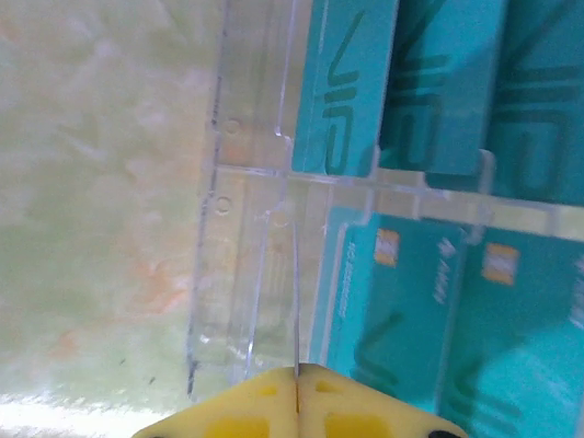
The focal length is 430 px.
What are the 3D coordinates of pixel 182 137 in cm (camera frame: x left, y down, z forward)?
(5.0, -3.8, 19.6)

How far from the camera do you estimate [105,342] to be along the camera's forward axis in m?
0.200

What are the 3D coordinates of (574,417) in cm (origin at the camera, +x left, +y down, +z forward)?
(-7.6, 5.3, 11.3)

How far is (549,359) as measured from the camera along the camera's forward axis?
0.387ft

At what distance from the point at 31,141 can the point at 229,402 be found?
0.166 meters

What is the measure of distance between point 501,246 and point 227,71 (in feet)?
0.452

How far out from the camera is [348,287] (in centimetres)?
15.4

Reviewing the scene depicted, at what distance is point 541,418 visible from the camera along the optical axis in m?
0.119

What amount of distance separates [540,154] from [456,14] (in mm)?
48

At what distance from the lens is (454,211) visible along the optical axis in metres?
0.136

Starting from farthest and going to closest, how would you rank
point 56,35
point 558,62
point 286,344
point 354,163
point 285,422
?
point 286,344, point 56,35, point 354,163, point 558,62, point 285,422

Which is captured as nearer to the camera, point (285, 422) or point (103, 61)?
point (285, 422)

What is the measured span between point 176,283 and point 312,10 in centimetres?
13.5

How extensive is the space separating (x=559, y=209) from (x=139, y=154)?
22.0 cm

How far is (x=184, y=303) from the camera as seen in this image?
0.204 meters

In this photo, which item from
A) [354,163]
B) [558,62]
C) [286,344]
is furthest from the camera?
[286,344]

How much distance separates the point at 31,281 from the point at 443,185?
7.10 inches

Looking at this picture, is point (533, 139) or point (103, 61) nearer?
point (533, 139)

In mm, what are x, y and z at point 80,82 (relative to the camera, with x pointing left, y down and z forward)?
(93, -60, 186)

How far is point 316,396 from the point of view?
75 mm

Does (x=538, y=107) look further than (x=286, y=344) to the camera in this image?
No

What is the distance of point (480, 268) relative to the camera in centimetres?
13.2

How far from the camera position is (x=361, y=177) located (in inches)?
5.46
